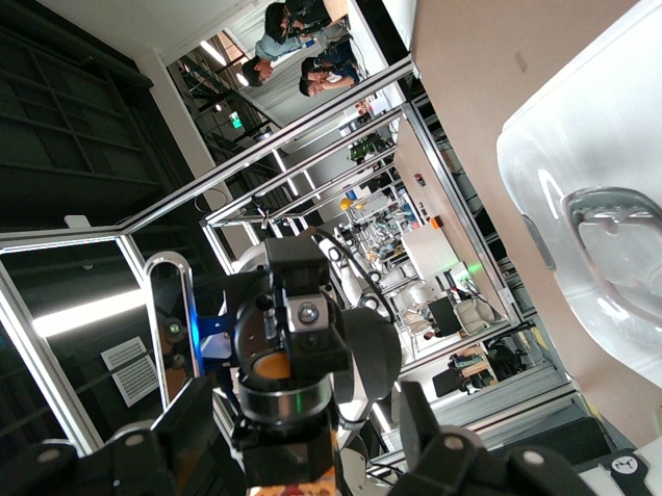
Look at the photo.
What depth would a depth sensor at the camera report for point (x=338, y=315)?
around 28.2 cm

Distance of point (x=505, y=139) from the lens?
around 35.2 cm

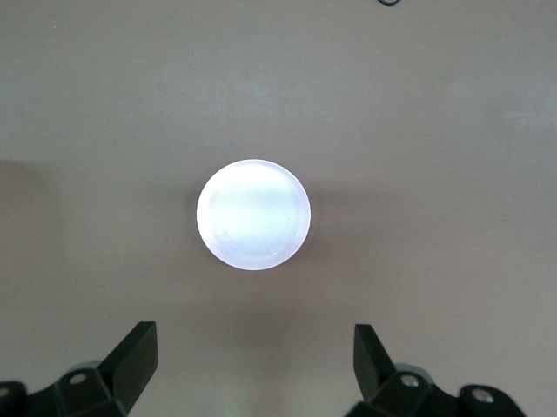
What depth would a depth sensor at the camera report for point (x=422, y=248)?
around 59.2 cm

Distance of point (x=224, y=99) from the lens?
around 52.6 cm

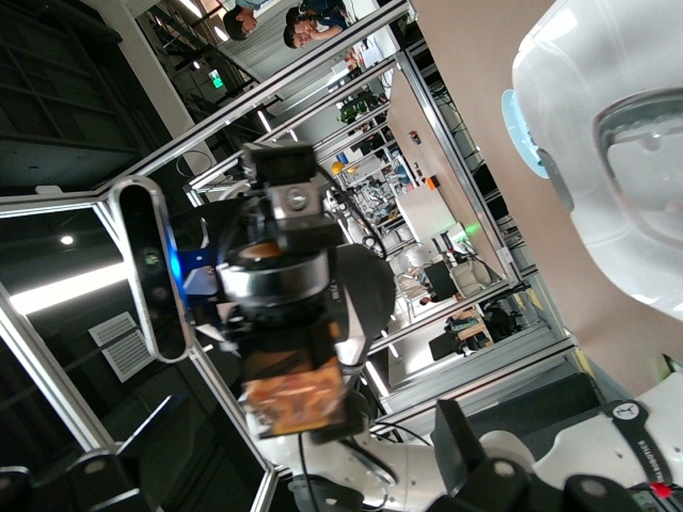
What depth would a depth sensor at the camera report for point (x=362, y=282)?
around 36.6 cm

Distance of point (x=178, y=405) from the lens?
around 13.9 cm

